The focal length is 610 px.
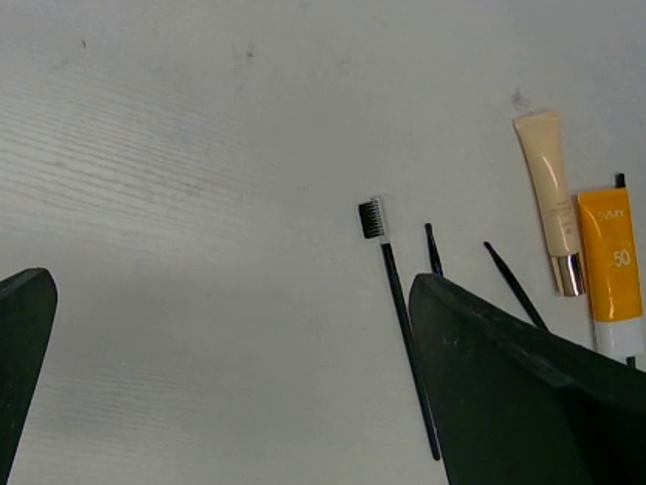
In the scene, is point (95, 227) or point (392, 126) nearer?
point (95, 227)

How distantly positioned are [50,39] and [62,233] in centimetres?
10.5

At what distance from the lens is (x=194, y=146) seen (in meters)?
0.34

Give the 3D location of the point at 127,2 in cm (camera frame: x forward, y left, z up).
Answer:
(32.1, 10.8, 13.4)

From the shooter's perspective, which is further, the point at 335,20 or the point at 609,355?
the point at 609,355

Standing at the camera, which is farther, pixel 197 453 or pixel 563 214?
pixel 563 214

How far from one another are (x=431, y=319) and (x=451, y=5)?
319 mm

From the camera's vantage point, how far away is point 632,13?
0.46m

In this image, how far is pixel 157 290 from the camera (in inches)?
13.09

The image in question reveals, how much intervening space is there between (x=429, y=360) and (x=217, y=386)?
23.1 centimetres

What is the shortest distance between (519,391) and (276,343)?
0.903ft

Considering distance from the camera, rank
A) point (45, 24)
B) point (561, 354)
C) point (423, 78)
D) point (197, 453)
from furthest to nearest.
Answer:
point (423, 78) > point (197, 453) > point (45, 24) > point (561, 354)

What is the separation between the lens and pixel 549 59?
431mm

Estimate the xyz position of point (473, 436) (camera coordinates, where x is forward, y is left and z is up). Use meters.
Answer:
(0.113, -0.027, -0.035)

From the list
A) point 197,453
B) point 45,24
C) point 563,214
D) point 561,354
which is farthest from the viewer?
point 563,214

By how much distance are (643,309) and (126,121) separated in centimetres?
38.7

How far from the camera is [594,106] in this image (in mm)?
446

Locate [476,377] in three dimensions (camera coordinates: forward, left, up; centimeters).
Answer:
(11.2, -2.7, -2.4)

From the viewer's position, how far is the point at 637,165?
0.46m

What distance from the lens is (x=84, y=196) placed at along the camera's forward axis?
1.035ft

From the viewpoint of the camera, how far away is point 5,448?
118 mm

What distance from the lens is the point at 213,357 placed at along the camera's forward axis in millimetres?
346

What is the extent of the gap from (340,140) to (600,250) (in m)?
0.20
